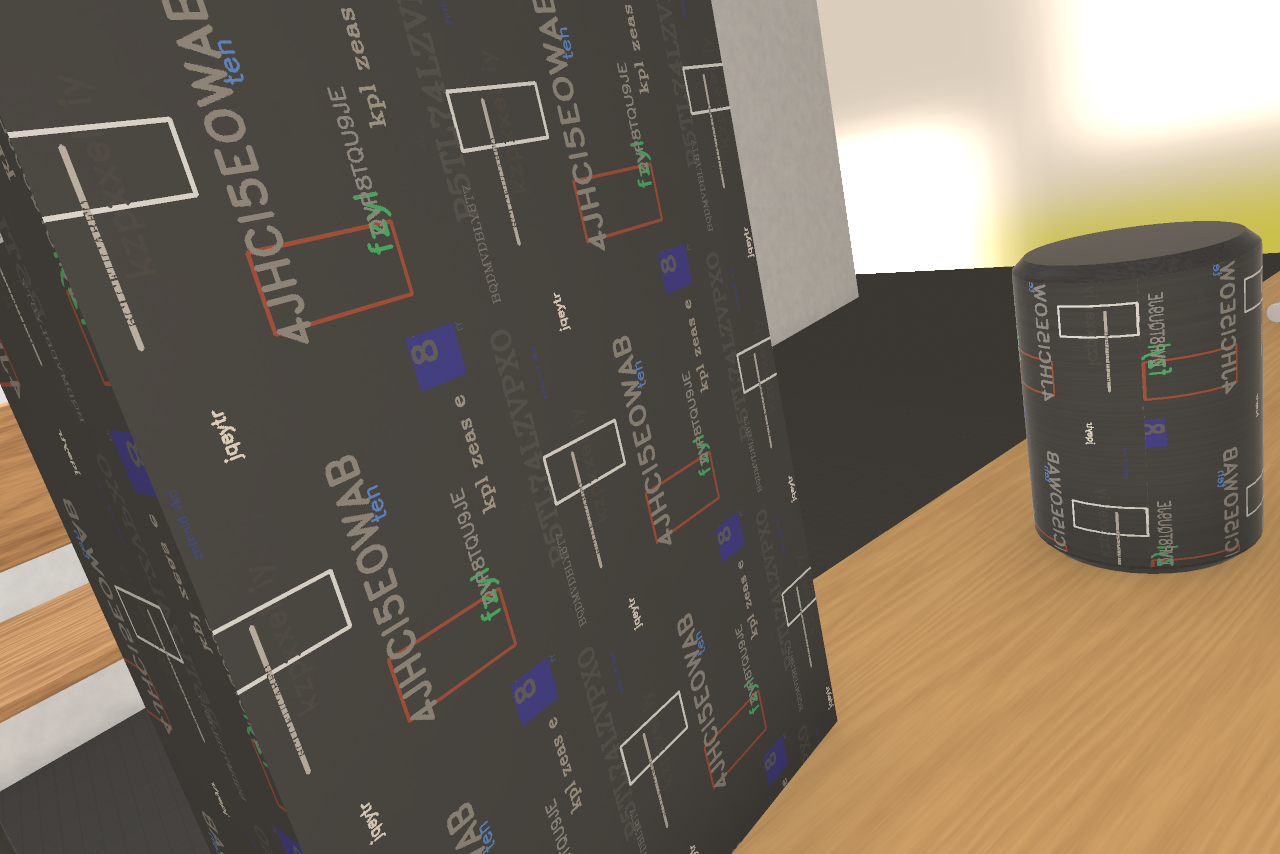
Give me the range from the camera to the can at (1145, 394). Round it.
27 cm.
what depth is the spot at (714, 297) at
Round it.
20 cm.
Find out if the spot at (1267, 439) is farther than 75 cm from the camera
No.
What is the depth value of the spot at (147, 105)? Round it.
11 cm.
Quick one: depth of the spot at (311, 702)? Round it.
13 cm.
